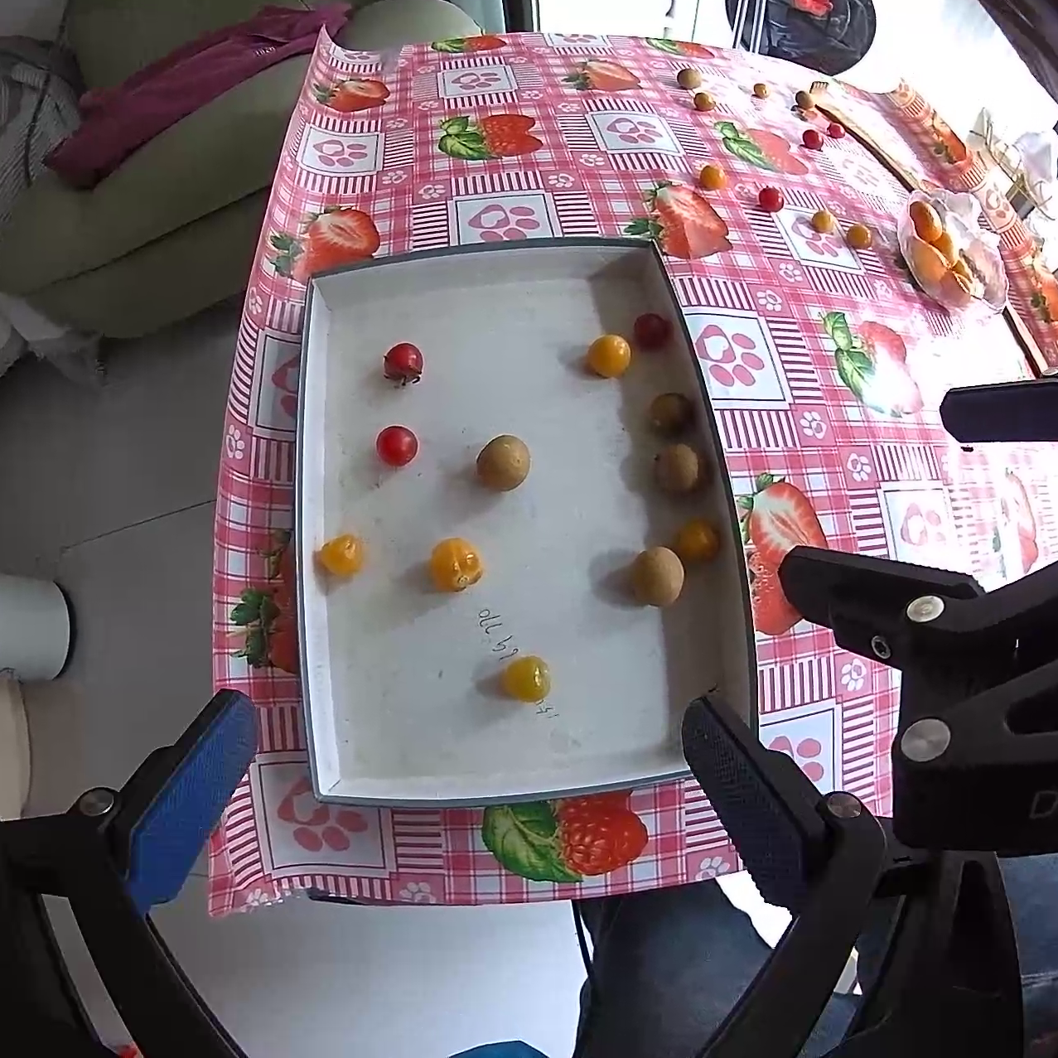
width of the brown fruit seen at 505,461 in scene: 28 mm
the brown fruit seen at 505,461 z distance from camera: 241 mm
